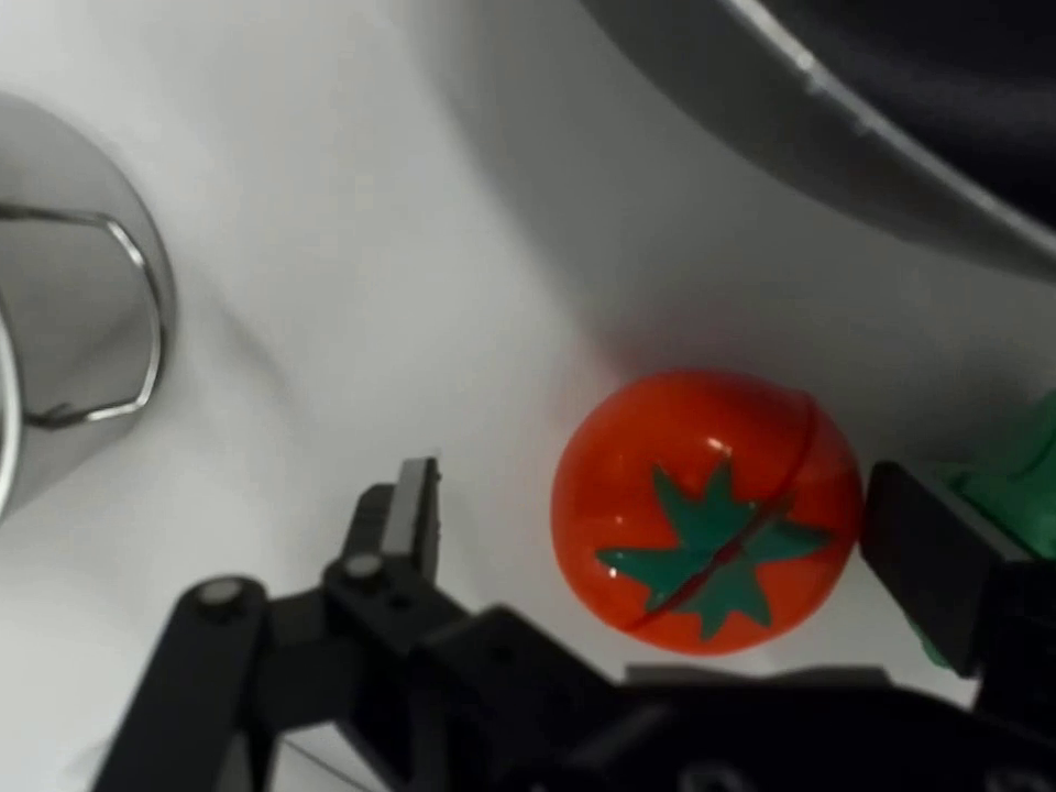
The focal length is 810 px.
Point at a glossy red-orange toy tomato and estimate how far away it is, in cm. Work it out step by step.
Position in the image: (708, 487)
Edge pixels: (559, 467), (848, 555)
Size in the image = sqrt((848 - 559)^2 + (555 - 467)^2) = 302 px
True size ≈ 5.5 cm
Depth = focal length * true size / size in the image = 810 * 5.5 / 302 = 14.8 cm
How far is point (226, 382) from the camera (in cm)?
19.2
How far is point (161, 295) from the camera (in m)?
0.182
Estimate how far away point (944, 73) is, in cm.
15.6
